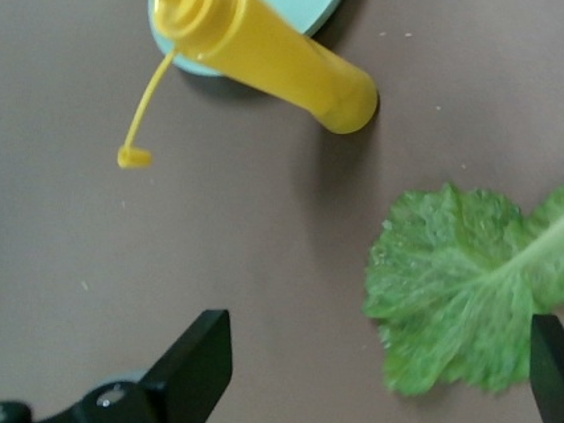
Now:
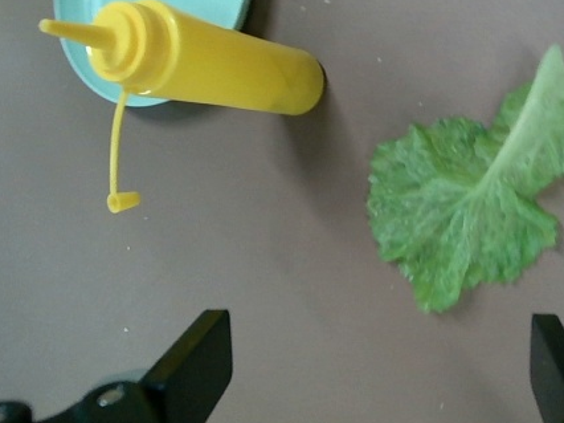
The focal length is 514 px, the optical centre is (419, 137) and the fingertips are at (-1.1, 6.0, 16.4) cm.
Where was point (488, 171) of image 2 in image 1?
[511, 261]
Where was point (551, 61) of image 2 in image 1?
out of view
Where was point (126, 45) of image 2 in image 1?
[189, 5]
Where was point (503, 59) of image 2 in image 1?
out of view
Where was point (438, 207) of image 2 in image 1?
[444, 280]
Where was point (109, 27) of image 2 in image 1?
out of view
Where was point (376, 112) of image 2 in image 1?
[416, 158]
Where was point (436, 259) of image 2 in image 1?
[421, 335]
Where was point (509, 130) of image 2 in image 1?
[548, 225]
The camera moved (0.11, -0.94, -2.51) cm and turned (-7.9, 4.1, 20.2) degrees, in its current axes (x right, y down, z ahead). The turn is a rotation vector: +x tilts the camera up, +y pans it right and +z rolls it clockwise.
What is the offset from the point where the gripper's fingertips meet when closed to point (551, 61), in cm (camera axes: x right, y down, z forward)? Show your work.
Match in image 1: out of view, so can't triangulate
Depth ≈ 27.3 cm
Right of the camera = (x − centre x) × depth / focal length = (551 − 419) × 27.3 / 514 = 7.0 cm
Down from the camera = (y − centre y) × depth / focal length = (61 − 137) × 27.3 / 514 = -4.0 cm
Offset = (right, down, depth) − fingertips = (7.0, -4.0, 27.3) − (-1.1, 6.0, 16.4) = (8.1, -10.0, 10.9) cm
Between the fingers? no
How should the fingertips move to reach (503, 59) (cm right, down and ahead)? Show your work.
Match in image 1: out of view, so can't triangulate
Depth ≈ 32.1 cm
Right of the camera = (x − centre x) × depth / focal length = (503 − 419) × 32.1 / 514 = 5.2 cm
Down from the camera = (y − centre y) × depth / focal length = (59 − 137) × 32.1 / 514 = -4.9 cm
Offset = (right, down, depth) − fingertips = (5.2, -4.9, 32.1) − (-1.1, 6.0, 16.4) = (6.3, -10.9, 15.7) cm
Between the fingers? no
